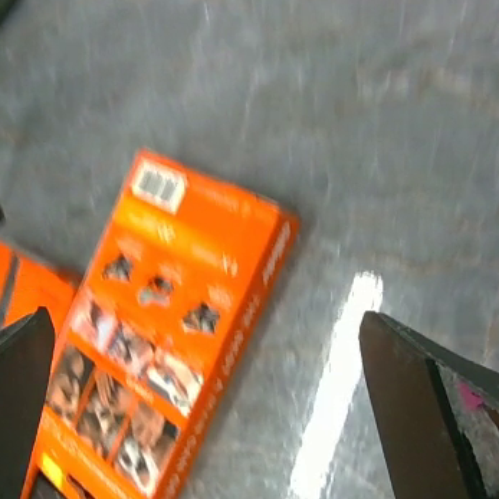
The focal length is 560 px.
Give the along-axis distance from the fingertip plane to the orange pack near column 191, row 252. Give it in meters. Round it. 0.10 m
